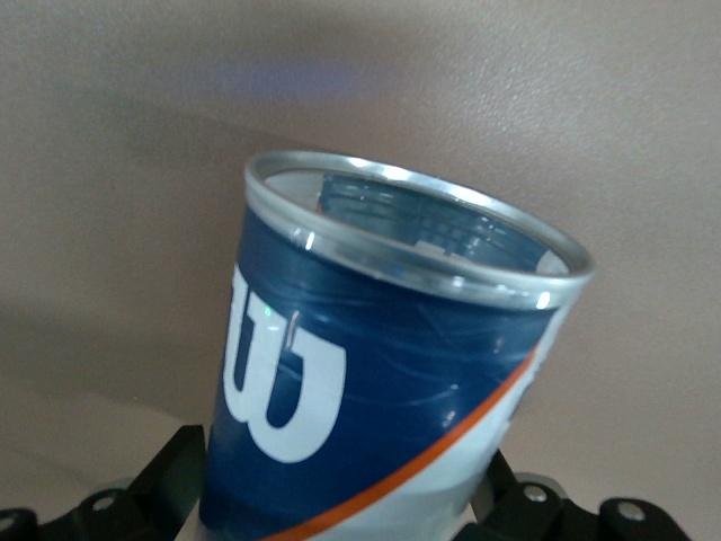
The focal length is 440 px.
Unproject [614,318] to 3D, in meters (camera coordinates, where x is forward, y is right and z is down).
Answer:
(0.145, 0.084, 0.015)

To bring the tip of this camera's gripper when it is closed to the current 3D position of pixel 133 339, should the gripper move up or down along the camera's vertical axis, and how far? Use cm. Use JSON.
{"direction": "up", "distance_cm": 3.7}

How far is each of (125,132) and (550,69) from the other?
0.386ft

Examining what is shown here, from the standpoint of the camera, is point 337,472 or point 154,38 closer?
point 337,472

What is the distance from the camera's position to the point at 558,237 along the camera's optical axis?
5.22 inches

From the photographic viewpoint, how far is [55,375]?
6.13 inches

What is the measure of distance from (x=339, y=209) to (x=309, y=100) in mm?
30

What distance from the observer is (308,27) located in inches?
4.37

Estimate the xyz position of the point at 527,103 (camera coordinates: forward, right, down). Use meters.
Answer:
(0.118, 0.045, -0.046)

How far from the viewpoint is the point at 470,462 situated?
0.095 m

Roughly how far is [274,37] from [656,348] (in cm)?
15.7

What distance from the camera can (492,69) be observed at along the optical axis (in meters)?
0.114

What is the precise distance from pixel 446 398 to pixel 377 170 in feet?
0.224

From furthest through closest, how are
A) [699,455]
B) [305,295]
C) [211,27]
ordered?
[699,455] → [211,27] → [305,295]

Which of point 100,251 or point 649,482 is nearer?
point 100,251

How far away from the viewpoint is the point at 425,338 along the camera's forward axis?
0.079 m

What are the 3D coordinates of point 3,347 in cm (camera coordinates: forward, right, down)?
(15.1, -12.6, 2.6)

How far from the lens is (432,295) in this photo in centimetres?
7.8

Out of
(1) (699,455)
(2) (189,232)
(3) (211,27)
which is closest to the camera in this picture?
(3) (211,27)

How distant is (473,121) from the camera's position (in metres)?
0.120

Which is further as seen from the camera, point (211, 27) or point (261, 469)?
point (211, 27)

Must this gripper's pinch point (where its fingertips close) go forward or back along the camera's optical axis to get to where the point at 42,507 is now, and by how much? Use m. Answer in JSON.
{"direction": "forward", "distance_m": 0.020}

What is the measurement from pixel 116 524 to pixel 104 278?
0.249ft

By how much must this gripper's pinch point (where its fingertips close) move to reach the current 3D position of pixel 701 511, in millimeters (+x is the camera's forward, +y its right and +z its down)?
(18, 153, 40)

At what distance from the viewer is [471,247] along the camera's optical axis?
130mm

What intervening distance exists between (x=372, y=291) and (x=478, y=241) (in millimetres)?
65

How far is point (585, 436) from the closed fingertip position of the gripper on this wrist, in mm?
96
